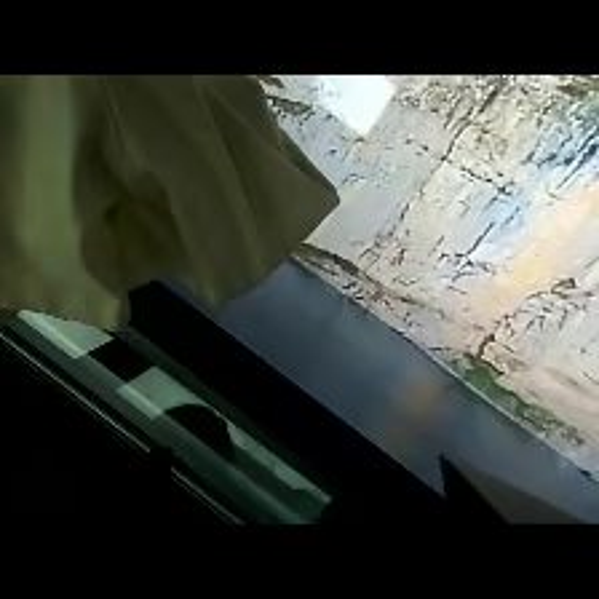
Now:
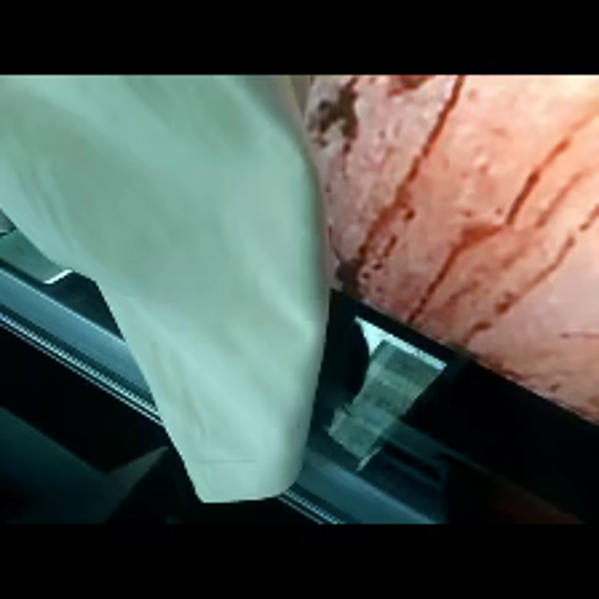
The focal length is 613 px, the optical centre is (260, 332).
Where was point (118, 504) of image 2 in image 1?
on the gripper
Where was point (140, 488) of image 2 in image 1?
on the gripper
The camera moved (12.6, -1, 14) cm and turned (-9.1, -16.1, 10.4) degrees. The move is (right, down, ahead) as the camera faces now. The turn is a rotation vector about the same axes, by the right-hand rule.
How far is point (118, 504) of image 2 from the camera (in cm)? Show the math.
Match in image 1: it moves with the camera, so can't triangulate
Estimated depth ≈ 12.5 cm
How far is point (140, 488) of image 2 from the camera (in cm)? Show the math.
Match in image 1: it moves with the camera, so can't triangulate
Estimated depth ≈ 13.7 cm
